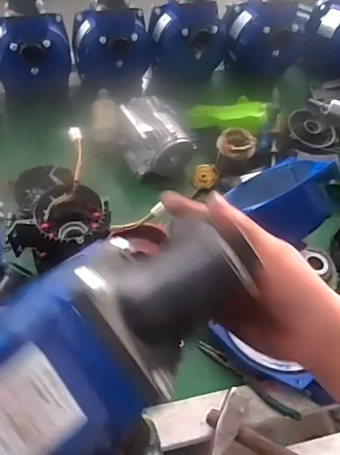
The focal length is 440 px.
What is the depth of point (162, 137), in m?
0.981
